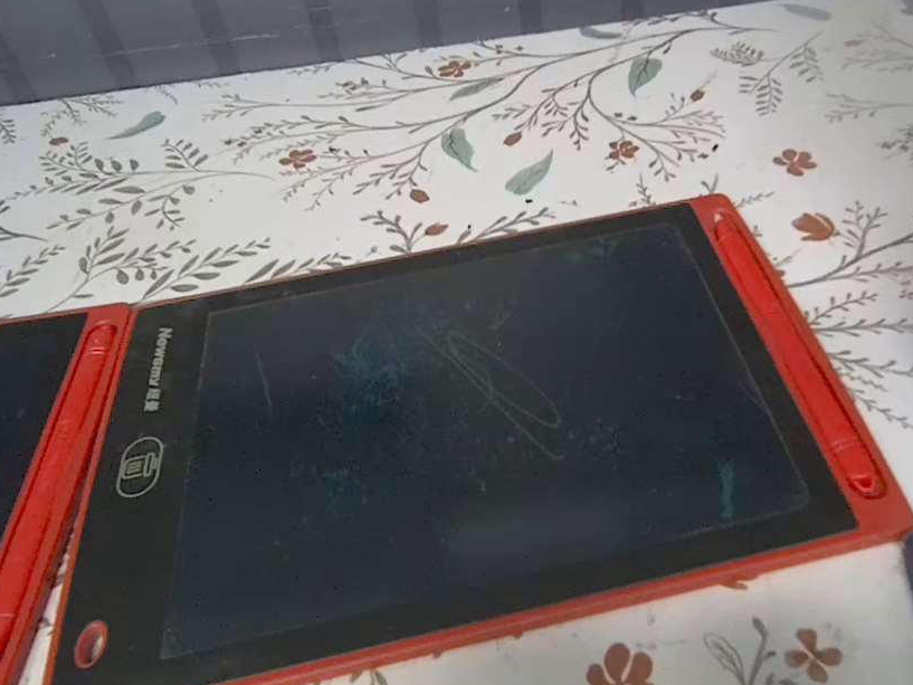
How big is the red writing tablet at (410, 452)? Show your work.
True span ≈ 21.6 cm
Endpoints: (80, 530), (823, 356)
Apparent span = √((823 - 80)² + (530 - 356)²) = 763 px
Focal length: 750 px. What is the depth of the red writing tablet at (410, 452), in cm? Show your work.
Distance = focal length × true span / apparent span = 750 × 21.6 / 763 = 21.2 cm
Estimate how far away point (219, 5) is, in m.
0.386
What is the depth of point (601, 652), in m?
0.178
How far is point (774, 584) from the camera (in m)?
0.187
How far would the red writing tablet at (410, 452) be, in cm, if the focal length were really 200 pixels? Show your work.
Distance = focal length × true span / apparent span = 200 × 21.6 / 763 = 5.7 cm
